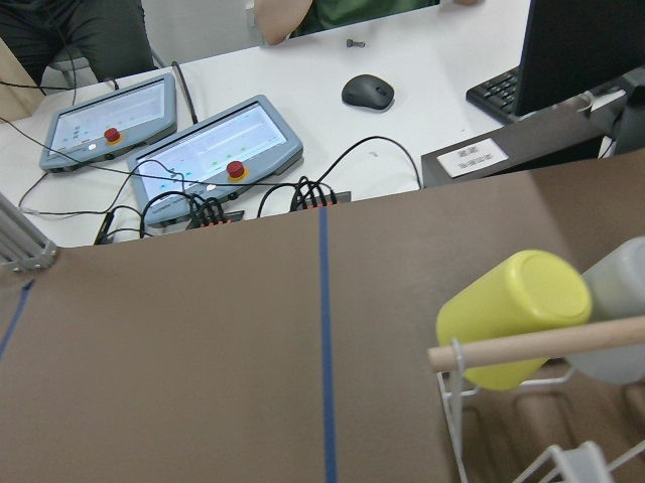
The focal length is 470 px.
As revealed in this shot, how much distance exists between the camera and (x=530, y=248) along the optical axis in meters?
0.48

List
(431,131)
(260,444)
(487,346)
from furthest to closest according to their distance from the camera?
(431,131)
(260,444)
(487,346)

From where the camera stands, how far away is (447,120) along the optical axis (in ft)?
2.63

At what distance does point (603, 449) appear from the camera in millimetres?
352

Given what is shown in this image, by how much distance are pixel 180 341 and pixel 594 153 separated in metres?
0.58

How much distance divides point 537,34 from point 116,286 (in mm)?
560

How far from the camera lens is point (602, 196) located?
503 millimetres

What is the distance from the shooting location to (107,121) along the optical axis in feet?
3.29

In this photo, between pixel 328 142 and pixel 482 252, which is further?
pixel 328 142

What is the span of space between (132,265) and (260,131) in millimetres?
365

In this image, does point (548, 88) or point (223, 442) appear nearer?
point (223, 442)

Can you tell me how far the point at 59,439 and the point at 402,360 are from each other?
1.143 ft

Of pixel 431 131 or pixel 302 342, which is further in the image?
pixel 431 131

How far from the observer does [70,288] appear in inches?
23.46

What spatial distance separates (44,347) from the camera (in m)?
0.54

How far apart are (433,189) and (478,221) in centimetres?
7.2

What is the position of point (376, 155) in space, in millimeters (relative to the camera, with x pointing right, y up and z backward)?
(89, 142, -784)

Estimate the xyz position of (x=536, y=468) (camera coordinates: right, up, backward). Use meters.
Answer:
(0.156, -0.167, -0.339)

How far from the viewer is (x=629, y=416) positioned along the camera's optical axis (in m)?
0.36

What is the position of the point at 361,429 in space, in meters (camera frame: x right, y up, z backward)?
(0.033, -0.164, -0.404)

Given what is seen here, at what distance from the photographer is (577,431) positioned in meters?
0.36

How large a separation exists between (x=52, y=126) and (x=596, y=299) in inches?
44.03

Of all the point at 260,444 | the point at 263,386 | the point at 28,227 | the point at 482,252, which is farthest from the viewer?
the point at 28,227
